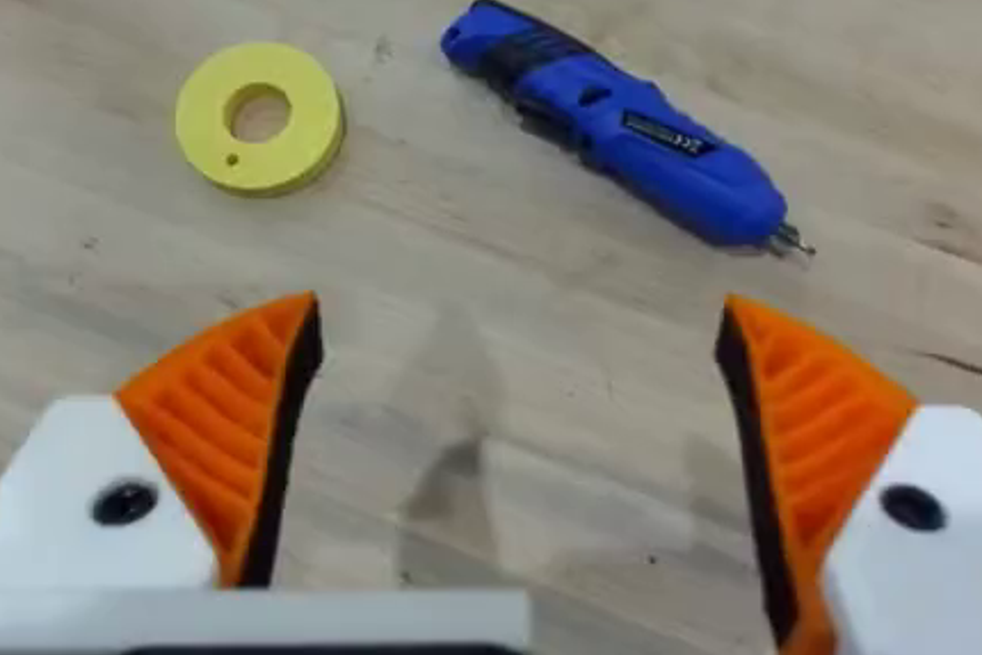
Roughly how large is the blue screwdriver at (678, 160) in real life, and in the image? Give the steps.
Real size ≈ 21.9 cm
Endpoints: (455, 21), (803, 239)
Apparent size = √((803 − 455)² + (239 − 21)²) = 411 px
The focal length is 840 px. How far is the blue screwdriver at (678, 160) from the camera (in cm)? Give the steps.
Distance = focal length × real size ÷ apparent size = 840 × 21.9 ÷ 411 = 44.8 cm
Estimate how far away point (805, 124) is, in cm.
46.9
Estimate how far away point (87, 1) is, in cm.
48.9
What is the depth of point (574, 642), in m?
0.393
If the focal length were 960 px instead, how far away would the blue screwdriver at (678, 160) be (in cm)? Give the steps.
Distance = focal length × real size ÷ apparent size = 960 × 21.9 ÷ 411 = 51.2 cm
